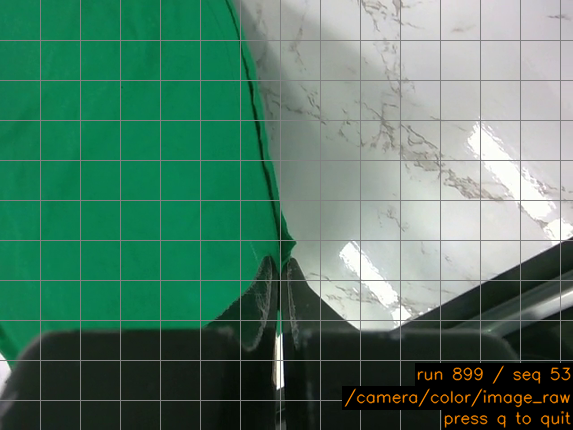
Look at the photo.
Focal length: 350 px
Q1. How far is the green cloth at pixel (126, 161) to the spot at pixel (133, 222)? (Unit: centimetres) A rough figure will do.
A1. 6 cm

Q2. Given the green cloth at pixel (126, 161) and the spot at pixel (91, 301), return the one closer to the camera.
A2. The green cloth at pixel (126, 161)

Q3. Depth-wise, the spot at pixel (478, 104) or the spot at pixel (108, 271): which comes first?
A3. The spot at pixel (478, 104)

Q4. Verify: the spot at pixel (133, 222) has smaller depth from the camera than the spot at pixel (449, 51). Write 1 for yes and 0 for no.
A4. 0

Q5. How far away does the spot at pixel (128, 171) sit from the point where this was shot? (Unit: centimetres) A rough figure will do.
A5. 32 cm

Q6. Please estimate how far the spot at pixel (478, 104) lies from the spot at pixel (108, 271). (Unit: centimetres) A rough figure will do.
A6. 36 cm

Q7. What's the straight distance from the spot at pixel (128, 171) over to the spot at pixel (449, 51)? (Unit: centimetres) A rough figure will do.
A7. 27 cm

